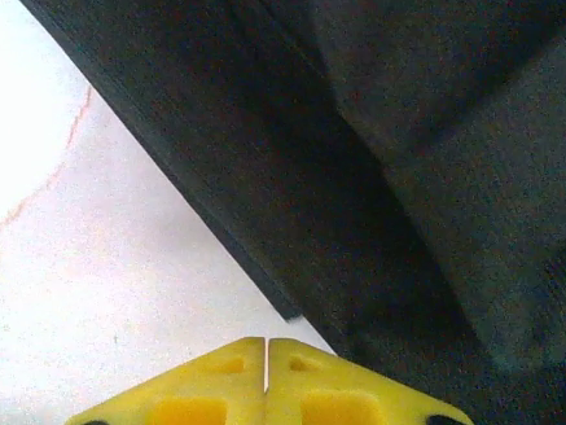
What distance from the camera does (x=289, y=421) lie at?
0.066 m

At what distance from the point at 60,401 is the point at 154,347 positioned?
31 millimetres

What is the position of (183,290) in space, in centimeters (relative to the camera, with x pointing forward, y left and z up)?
(14.1, 2.7, -2.1)

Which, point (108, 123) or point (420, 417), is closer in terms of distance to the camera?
point (420, 417)

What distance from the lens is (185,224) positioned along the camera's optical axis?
138mm

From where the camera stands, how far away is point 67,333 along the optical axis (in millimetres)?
141

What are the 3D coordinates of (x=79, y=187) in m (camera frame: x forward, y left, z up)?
(0.134, 0.055, 0.007)

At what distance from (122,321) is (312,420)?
0.082 meters

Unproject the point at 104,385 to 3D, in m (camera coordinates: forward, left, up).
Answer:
(0.144, 0.050, -0.048)

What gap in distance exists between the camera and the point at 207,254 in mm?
139

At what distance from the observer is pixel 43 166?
0.435 ft

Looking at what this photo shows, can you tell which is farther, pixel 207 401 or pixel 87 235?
pixel 87 235

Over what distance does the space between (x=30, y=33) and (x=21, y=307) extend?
74 mm

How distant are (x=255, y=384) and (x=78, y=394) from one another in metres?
0.091

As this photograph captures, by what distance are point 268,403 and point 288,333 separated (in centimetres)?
7.5

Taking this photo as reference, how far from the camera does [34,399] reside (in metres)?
0.143

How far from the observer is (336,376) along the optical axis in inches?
3.04

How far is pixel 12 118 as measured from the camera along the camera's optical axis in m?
0.130

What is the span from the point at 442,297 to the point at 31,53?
12.0 centimetres

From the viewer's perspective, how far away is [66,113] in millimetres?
131

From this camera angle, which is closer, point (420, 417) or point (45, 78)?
point (420, 417)
